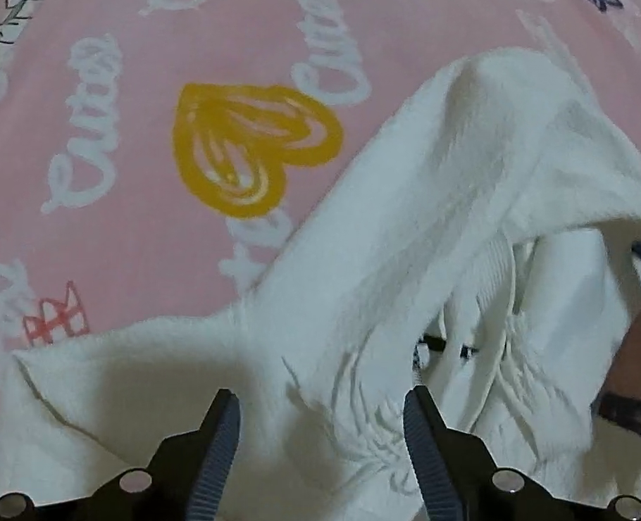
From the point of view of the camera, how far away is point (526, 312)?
0.779 ft

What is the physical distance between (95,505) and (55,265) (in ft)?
0.77

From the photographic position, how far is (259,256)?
26.5 centimetres

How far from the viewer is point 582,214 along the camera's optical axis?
0.25 metres

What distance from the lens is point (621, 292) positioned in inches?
10.76

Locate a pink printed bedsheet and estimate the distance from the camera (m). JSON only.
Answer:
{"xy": [144, 57], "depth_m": 0.311}

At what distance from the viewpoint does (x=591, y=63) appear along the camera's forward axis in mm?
376

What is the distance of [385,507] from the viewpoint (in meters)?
0.21

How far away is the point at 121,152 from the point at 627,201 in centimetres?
36.1

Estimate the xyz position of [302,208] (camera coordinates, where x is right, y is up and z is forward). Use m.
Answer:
(-0.012, 0.034, 0.280)

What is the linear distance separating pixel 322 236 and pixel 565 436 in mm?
192

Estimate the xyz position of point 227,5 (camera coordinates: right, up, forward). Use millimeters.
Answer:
(-83, 233, 339)

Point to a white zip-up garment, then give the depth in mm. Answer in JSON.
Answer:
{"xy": [454, 219], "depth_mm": 240}

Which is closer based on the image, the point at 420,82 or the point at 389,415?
the point at 389,415

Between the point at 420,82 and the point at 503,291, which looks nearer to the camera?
the point at 503,291

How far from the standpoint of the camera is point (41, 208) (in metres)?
0.26

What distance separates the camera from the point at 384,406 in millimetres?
224

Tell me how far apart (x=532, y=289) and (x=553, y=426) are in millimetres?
85
